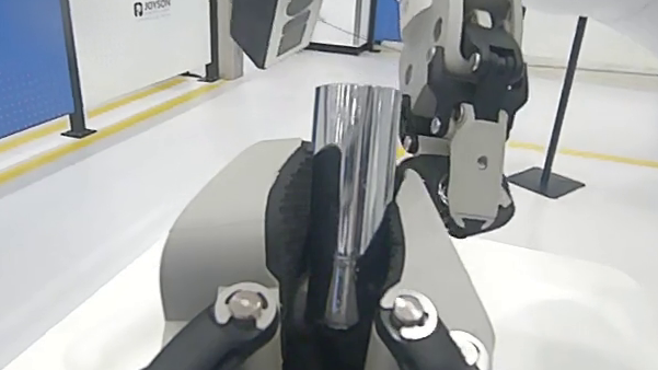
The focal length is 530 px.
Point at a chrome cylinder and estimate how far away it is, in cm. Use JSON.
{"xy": [346, 192], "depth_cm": 10.4}
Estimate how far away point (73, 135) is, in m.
2.873
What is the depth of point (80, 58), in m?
2.851
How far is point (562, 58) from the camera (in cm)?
484.9
